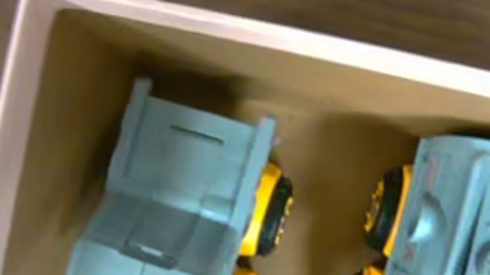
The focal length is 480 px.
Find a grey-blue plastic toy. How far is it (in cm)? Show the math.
Pixel: (154, 256)
Endpoints: (104, 198), (238, 248)
Size in pixels = sqrt((238 - 104)^2 + (248 - 198)^2) = 143 px
True size ≈ 4.5 cm
Distance = focal length * true size / size in pixels = 480 * 4.5 / 143 = 15.1 cm
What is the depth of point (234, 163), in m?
0.149
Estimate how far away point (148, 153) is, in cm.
15.1
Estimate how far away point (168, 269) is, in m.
0.139
